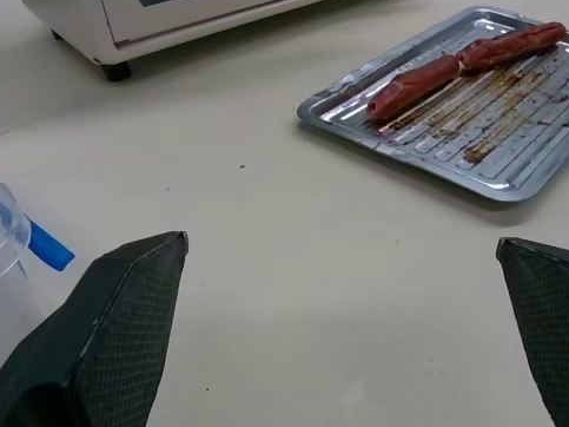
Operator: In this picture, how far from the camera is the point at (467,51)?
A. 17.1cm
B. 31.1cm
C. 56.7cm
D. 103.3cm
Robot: B. 31.1cm
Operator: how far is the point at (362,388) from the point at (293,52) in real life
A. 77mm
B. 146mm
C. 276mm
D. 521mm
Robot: C. 276mm
